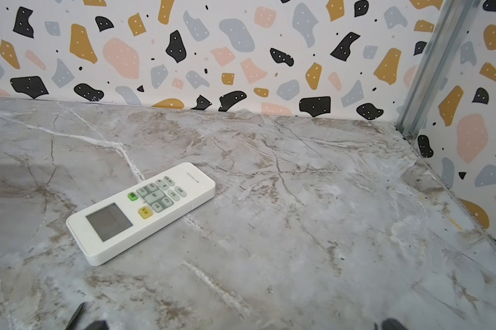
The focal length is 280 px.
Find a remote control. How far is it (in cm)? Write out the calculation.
Pixel: (121, 219)
Opposite edges: (78, 244), (201, 171)
Apparent size = sqrt((201 - 78)^2 + (244 - 171)^2) = 143 px
Physical size ≈ 12.7 cm
Distance = focal length * physical size / apparent size = 280 * 12.7 / 143 = 24.9 cm
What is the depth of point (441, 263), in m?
0.249
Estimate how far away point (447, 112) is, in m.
0.426
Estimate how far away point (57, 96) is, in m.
0.483
